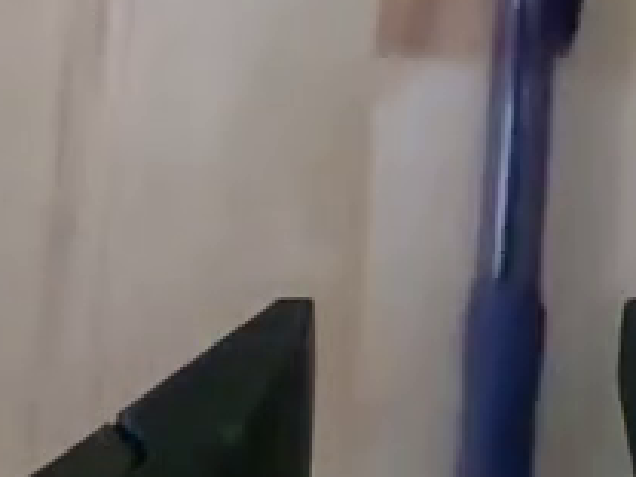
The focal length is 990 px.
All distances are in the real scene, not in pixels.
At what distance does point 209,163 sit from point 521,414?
0.056 metres

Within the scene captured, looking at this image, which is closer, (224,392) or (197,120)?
(224,392)

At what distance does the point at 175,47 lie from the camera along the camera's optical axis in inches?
5.66

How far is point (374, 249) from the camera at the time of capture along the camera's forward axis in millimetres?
144

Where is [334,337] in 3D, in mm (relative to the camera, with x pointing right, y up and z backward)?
(3, -14, -142)

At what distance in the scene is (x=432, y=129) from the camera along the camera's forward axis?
14.6 centimetres

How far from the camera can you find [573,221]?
14.6 cm

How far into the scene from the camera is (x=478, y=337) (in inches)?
5.52

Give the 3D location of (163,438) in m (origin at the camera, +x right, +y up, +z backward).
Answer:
(-0.011, -0.014, -0.074)

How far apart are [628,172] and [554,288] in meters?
0.021

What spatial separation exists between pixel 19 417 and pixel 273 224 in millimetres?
43

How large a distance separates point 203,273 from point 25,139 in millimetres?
31

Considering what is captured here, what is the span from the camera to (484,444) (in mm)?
137

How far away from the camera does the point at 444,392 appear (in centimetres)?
14.3

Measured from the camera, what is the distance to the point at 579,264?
0.146 meters

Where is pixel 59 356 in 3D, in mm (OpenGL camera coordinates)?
(-35, -16, -139)

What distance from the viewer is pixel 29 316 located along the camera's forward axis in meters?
0.139

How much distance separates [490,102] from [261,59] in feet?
0.114

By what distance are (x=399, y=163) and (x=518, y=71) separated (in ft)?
0.075

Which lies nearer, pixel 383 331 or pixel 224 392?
pixel 224 392
